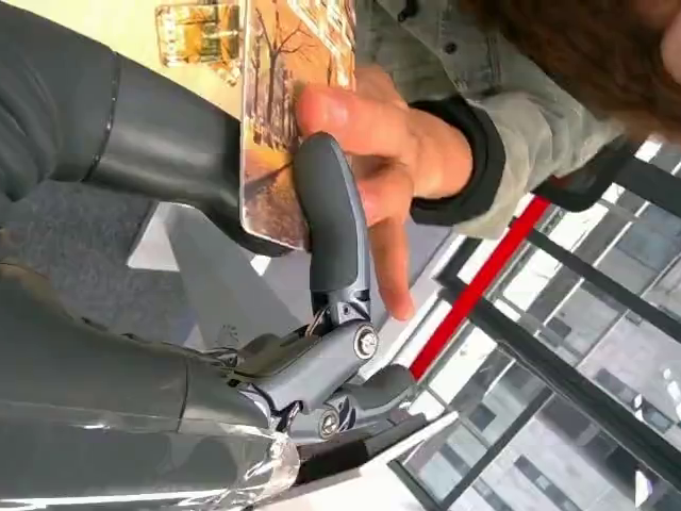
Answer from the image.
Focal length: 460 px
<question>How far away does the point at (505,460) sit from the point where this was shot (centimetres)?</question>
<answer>I'd say 314.9 centimetres.</answer>
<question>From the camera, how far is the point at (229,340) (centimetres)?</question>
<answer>About 126.2 centimetres from the camera.</answer>
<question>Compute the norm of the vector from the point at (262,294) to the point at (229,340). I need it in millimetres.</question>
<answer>Straight line: 180 millimetres.</answer>
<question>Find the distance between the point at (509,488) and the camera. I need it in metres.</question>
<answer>About 3.121 metres from the camera.</answer>
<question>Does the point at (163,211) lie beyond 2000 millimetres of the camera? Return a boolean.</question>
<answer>false</answer>
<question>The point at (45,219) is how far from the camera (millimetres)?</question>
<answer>The depth is 1232 millimetres.</answer>
